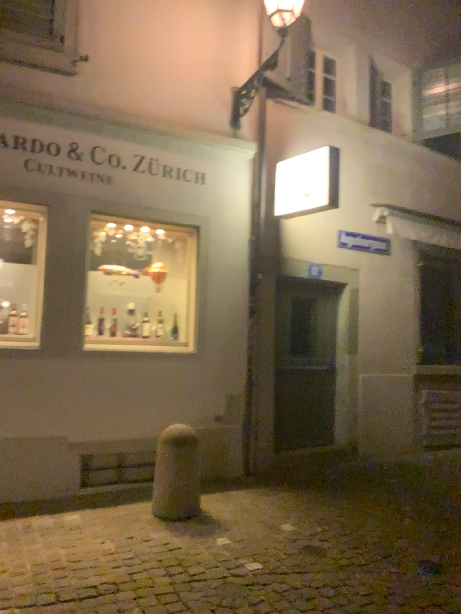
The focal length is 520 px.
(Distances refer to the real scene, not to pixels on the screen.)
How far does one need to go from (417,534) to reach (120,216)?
366 centimetres

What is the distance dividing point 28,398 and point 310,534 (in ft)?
8.24

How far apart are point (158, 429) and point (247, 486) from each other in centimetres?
100

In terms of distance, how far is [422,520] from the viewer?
4.18 metres

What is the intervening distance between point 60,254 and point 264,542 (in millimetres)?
2885

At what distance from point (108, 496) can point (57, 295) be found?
1.80m

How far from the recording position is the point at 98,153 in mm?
4719

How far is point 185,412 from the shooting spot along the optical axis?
4953mm

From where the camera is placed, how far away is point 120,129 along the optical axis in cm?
484

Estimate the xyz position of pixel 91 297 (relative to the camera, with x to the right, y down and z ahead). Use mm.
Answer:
(-1288, -27, 4805)

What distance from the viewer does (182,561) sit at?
10.8 ft

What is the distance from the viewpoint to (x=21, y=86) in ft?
14.2

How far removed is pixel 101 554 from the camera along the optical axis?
11.0 ft

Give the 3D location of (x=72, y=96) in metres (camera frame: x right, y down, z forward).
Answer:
(-1.38, -1.79, 4.53)

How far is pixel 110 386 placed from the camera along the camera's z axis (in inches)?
183

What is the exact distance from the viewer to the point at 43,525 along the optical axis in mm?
3740

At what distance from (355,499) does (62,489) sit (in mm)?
2570

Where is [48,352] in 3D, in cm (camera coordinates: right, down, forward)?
(-157, 45, 447)
